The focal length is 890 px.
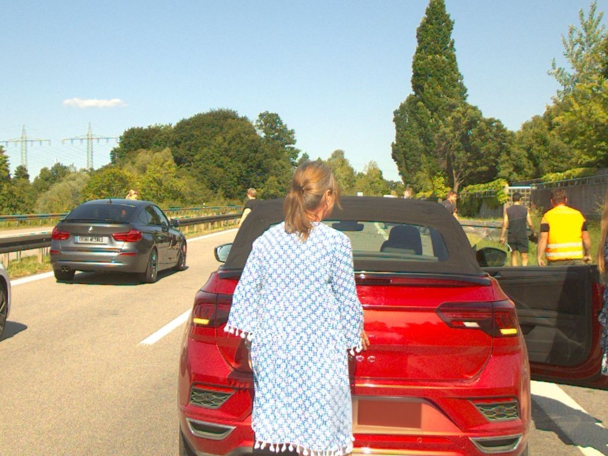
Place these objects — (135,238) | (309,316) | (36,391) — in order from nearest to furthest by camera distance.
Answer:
(309,316)
(36,391)
(135,238)

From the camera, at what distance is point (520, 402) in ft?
13.5

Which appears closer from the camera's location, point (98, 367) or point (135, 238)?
point (98, 367)

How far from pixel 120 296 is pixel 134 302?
87 centimetres

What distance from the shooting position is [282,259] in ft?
12.1

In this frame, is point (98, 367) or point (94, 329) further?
point (94, 329)

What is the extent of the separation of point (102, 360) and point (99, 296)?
549 centimetres

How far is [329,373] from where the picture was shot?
353 cm

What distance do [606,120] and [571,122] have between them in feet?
9.53

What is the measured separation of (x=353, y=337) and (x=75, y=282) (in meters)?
12.6

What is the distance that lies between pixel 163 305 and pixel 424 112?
4976cm

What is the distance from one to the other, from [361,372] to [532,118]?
50.3 meters

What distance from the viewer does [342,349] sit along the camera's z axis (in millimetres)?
3618

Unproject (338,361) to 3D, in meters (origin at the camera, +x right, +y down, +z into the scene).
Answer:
(0.16, 0.58, 4.10)

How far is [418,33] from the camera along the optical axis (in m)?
61.9

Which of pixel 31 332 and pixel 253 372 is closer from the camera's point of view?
pixel 253 372

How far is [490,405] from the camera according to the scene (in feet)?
13.4

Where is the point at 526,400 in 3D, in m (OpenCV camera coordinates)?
(1.02, 0.76, 4.26)

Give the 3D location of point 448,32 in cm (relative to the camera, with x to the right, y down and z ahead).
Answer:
(994, -1281, 6193)

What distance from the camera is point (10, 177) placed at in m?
72.1

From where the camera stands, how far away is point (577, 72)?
39.1m

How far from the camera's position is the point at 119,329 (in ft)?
33.8

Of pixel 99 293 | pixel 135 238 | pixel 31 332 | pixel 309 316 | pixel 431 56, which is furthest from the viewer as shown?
pixel 431 56
